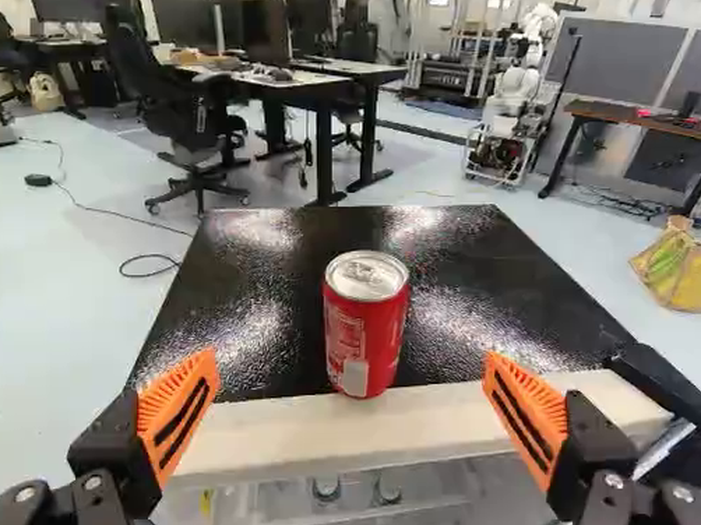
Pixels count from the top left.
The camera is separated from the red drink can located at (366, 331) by 0.216 meters.
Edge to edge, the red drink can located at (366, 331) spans 0.054 meters.
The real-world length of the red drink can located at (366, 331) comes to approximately 0.113 meters.
